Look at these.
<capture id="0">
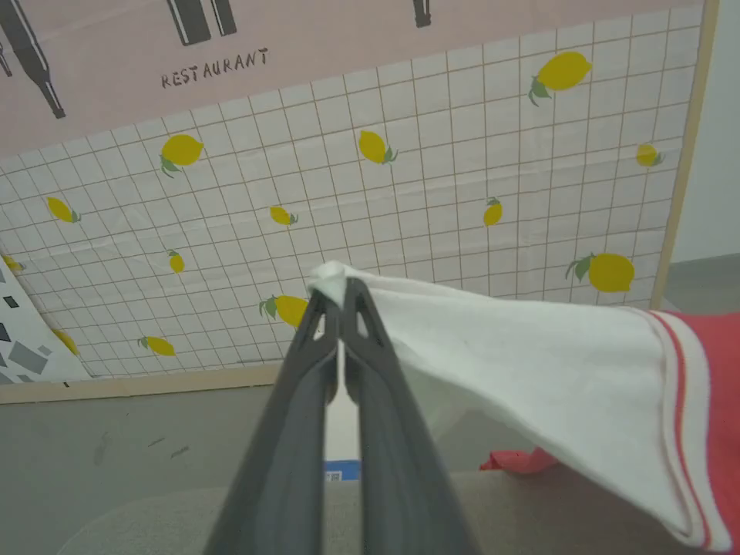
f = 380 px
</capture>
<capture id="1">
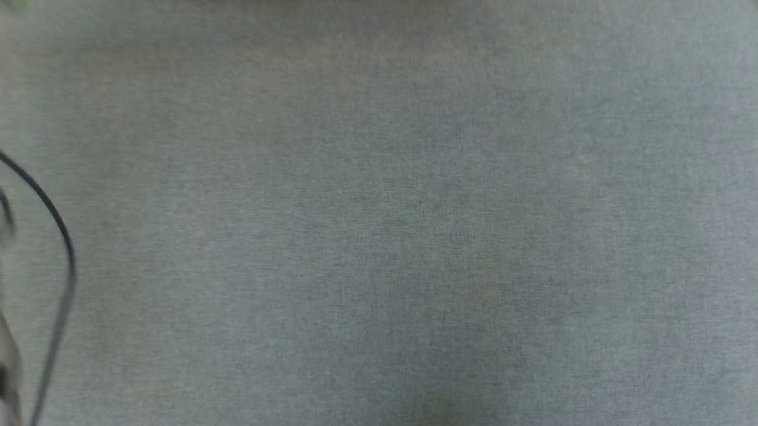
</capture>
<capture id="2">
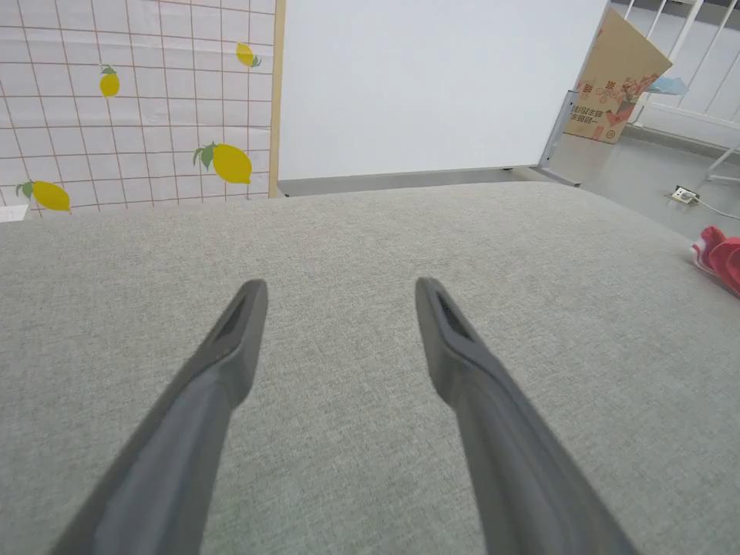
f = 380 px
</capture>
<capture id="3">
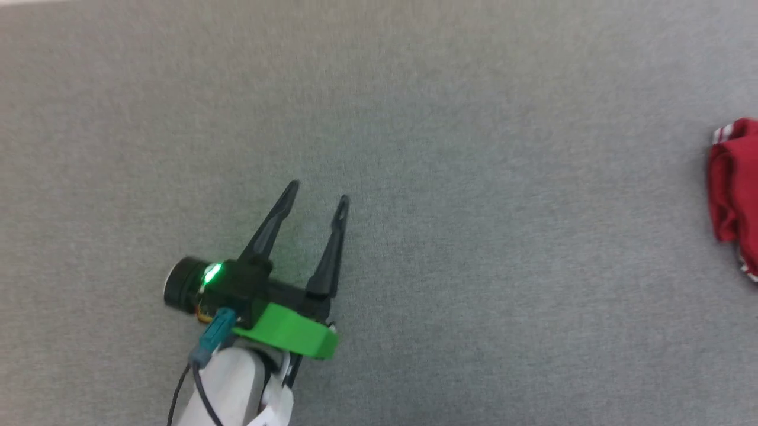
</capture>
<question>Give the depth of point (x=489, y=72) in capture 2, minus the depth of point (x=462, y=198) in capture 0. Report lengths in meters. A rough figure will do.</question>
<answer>0.55 meters</answer>
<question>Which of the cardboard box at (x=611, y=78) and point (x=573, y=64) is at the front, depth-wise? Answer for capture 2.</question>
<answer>Point (x=573, y=64)</answer>
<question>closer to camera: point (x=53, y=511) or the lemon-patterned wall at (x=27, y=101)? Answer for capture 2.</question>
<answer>Point (x=53, y=511)</answer>
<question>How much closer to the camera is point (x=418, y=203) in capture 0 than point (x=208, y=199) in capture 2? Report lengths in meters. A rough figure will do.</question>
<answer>0.14 meters</answer>
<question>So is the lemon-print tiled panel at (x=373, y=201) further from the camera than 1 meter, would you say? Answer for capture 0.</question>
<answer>Nope</answer>
